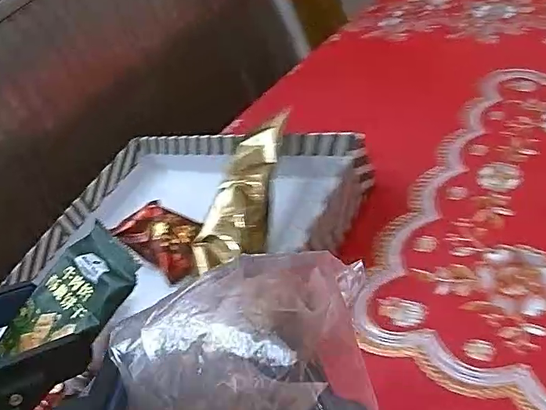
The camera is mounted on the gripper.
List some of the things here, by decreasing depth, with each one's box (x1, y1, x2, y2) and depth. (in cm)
1. red candy wrapper: [110, 201, 200, 284], 32.2 cm
2. gold foil wrapper: [192, 111, 287, 274], 27.7 cm

